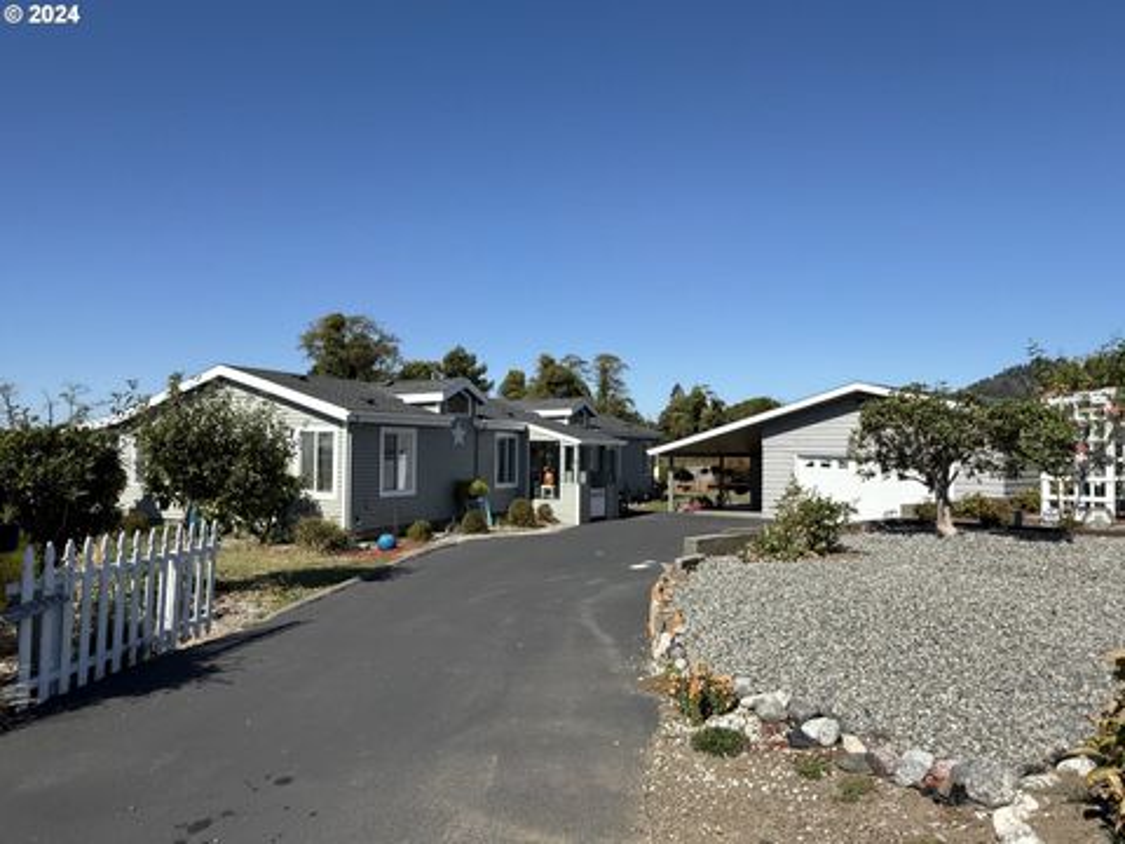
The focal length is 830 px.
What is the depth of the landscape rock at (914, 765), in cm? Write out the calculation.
Opposite edges: (920, 748), (906, 787)
True size ~ 25.0 cm
Size in the image = sqrt((920 - 906)**2 + (787 - 748)**2) = 41 px
Depth = focal length * true size / size in the image = 830 * 25.0 / 41 = 506.1 cm
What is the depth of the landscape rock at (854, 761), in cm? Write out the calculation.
Opposite edges: (836, 762), (872, 764)
True size ~ 23.4 cm
Size in the image = sqrt((872 - 836)**2 + (764 - 762)**2) = 36 px
Depth = focal length * true size / size in the image = 830 * 23.4 / 36 = 539.5 cm
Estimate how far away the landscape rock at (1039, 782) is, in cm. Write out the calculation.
Opposite edges: (1021, 784), (1058, 779)
True size ~ 22.0 cm
Size in the image = sqrt((1058 - 1021)**2 + (784 - 779)**2) = 37 px
Depth = focal length * true size / size in the image = 830 * 22.0 / 37 = 493.5 cm
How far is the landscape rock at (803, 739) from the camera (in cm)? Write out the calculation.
Opposite edges: (792, 729), (818, 747)
True size ~ 22.2 cm
Size in the image = sqrt((818 - 792)**2 + (747 - 729)**2) = 32 px
Depth = focal length * true size / size in the image = 830 * 22.2 / 32 = 575.8 cm
